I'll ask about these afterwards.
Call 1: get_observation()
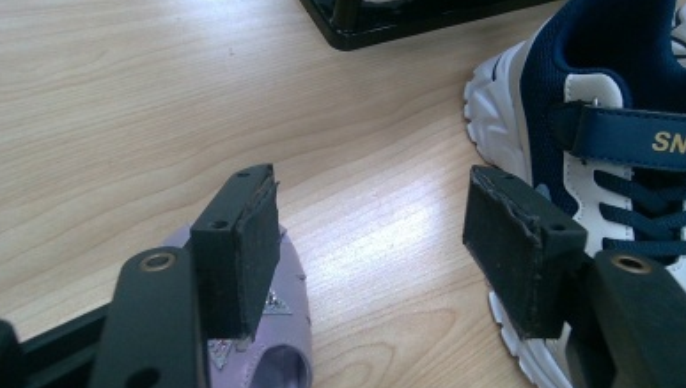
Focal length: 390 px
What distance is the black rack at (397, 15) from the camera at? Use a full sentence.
Measured from the camera, the black rack at (397, 15) is 28.3 cm away.
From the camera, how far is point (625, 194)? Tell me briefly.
The camera's distance to point (625, 194) comes out to 15.1 cm.
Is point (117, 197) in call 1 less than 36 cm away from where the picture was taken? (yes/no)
Yes.
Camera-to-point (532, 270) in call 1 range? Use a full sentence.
In camera coordinates, point (532, 270) in call 1 has a depth of 7.7 cm.
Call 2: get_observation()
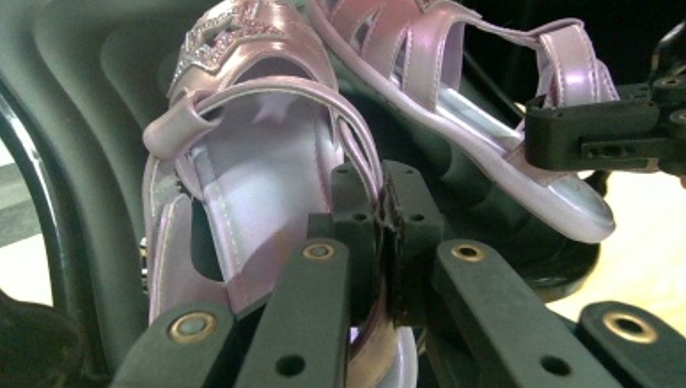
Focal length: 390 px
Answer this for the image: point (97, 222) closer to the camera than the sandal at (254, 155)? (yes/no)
No.
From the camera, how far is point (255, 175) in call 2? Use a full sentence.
The estimated depth of point (255, 175) in call 2 from the camera is 13.0 cm.
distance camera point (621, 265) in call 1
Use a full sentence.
Relative to the camera, point (621, 265) in call 1 sits at a depth of 7.0 cm.
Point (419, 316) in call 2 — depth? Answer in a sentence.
The camera's distance to point (419, 316) in call 2 comes out to 8.9 cm.
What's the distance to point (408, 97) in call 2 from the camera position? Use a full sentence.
From the lens, point (408, 97) in call 2 is about 16.8 cm away.
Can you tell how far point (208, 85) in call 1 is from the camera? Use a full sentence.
The camera sees point (208, 85) in call 1 at a depth of 24.2 cm.
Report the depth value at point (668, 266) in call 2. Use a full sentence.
Seen from the camera, point (668, 266) in call 2 lies at a depth of 33.2 cm.
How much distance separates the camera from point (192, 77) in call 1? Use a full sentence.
The distance between the lens and point (192, 77) in call 1 is 24.4 cm.
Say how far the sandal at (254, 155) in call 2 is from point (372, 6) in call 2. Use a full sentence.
The sandal at (254, 155) in call 2 and point (372, 6) in call 2 sit about 8.6 cm from each other.
